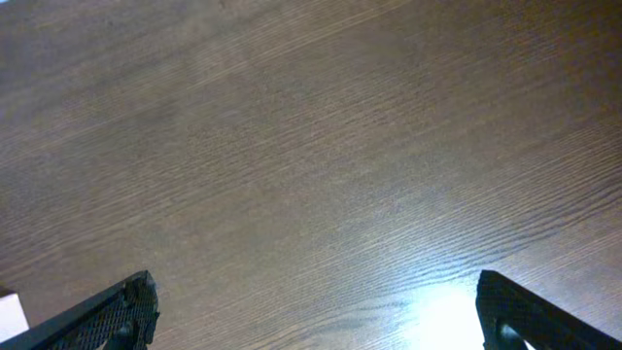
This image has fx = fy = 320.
(1) Please compute the straight-line distance between the surface at (70, 86) and the surface at (265, 198).
Solution: Approx. 219 millimeters.
(2) Between the surface at (546, 145) and the surface at (481, 290), which is further from where the shot was taken?
Solution: The surface at (546, 145).
(3) distance camera the surface at (70, 86)
Solution: Approx. 303 millimeters.
(4) Is the surface at (265, 198) less than 100 millimeters from the camera?
Solution: No.
